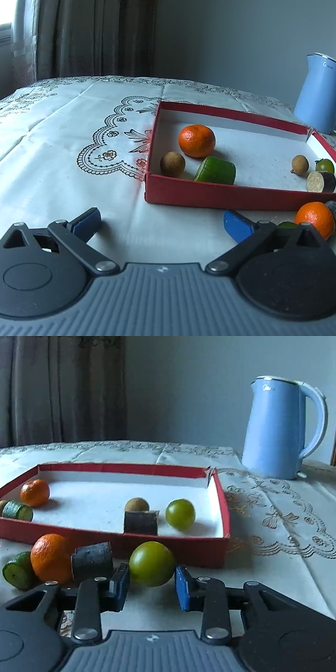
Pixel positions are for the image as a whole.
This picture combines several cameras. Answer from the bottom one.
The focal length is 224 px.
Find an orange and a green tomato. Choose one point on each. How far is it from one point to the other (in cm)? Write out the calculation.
Orange: at (50, 561), depth ~ 16.0 cm
Green tomato: at (151, 568), depth ~ 13.3 cm
Gap across the image ~ 8.0 cm
Depth gap = 16.0 - 13.3 = 2.7 cm
Straight-line distance = sqrt(gap across the image**2 + depth gap**2) = sqrt(8.0**2 + 2.7**2) = 8.4 cm
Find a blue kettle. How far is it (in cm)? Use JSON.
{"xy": [277, 430], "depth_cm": 39.3}
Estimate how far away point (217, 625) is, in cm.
6.0
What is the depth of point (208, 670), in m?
0.043
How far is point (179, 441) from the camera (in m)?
1.218
